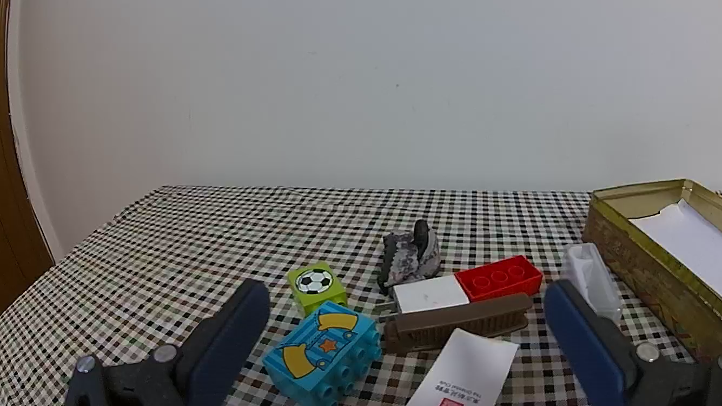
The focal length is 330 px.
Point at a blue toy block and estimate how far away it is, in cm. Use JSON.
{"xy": [324, 354], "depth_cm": 16.6}
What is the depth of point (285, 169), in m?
0.481
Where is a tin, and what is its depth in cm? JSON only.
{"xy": [610, 235], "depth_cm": 25.8}
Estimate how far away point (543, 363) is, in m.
0.184
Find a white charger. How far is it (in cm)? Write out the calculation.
Position in the image: (429, 295)
Opposite edges: (396, 301), (462, 288)
Apparent size = sqrt((462 - 396)^2 + (301 - 288)^2) = 67 px
Actual size: about 4.7 cm
Distance from the camera = focal length * actual size / apparent size = 330 * 4.7 / 67 = 23.1 cm
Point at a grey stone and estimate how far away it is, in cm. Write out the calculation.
Position in the image: (413, 256)
Opposite edges: (379, 271), (438, 242)
Apparent size = sqrt((438 - 379)^2 + (271 - 242)^2) = 66 px
Actual size: about 5.3 cm
Distance from the camera = focal length * actual size / apparent size = 330 * 5.3 / 66 = 26.5 cm
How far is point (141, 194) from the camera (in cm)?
53.5
